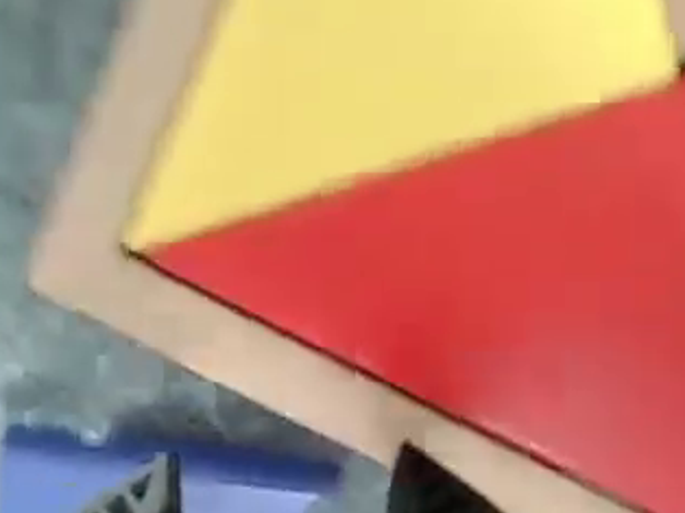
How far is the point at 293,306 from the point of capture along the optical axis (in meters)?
0.13

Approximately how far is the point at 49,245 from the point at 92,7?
33 mm

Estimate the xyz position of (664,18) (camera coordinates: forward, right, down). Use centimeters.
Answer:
(12.5, 3.9, -2.8)

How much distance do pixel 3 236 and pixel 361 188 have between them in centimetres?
5.5

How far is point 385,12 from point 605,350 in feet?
0.17

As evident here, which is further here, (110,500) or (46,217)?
(46,217)

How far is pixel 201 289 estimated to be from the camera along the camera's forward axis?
13.2 cm

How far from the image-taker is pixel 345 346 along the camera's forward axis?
13.3cm

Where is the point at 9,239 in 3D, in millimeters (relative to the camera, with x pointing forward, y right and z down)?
(144, -49, -3)

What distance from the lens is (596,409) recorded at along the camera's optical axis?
0.442 feet

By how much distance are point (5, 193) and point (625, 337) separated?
8.9cm

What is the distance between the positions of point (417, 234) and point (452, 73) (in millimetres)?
20

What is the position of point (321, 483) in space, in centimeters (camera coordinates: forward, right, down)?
(14.6, -0.3, 3.4)

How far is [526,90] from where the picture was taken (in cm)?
12.5

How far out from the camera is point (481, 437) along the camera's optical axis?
13.6 centimetres

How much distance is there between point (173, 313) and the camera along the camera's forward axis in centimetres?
13.3

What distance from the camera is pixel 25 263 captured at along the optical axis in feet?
0.47

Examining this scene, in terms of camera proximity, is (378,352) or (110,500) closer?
(110,500)

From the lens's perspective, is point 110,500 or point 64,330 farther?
point 64,330

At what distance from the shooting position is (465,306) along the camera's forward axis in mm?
131

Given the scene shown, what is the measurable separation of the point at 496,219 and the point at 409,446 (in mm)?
31
